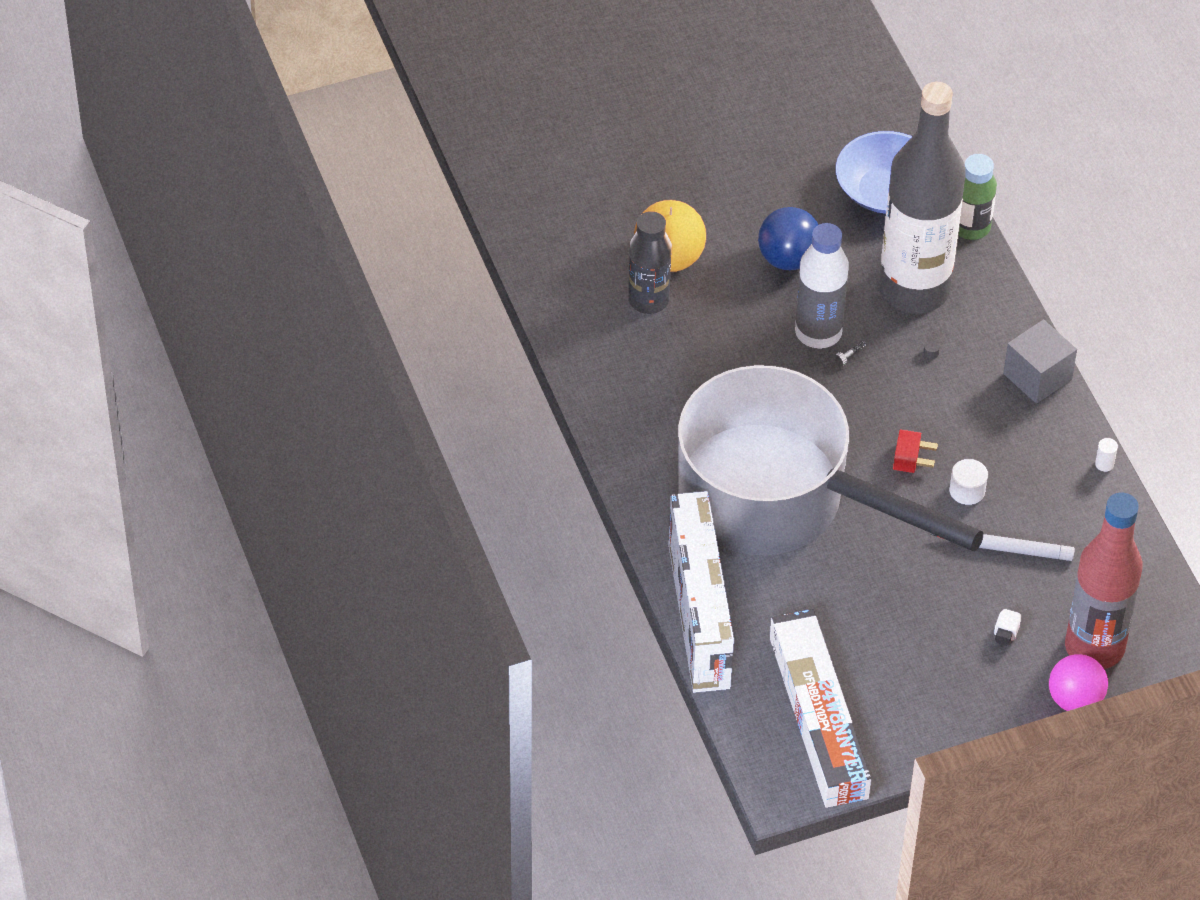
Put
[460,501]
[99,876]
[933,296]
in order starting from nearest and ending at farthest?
[460,501] → [933,296] → [99,876]

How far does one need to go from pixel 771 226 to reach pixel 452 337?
3.062 feet

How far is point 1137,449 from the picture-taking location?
4.937 meters

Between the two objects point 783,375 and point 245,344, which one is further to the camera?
point 245,344

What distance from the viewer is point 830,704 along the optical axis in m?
3.840

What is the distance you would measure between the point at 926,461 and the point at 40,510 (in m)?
1.118

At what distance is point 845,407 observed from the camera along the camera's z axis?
4108mm

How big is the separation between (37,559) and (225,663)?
0.832ft

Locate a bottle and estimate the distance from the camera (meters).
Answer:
[822, 289], 4.078 meters

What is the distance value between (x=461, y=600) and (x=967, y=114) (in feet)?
6.380

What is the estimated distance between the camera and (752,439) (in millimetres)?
4076

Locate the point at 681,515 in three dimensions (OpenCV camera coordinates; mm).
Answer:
(80, 64, 3914)

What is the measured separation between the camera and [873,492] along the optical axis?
391.3 centimetres

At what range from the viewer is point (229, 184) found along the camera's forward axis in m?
4.135

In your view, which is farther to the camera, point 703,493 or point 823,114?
point 823,114

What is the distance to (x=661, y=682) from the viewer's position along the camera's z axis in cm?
471.8

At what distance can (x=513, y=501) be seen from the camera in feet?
15.998

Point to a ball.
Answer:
(1077, 682)

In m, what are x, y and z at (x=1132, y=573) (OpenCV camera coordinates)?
(0.508, 0.118, 3.803)
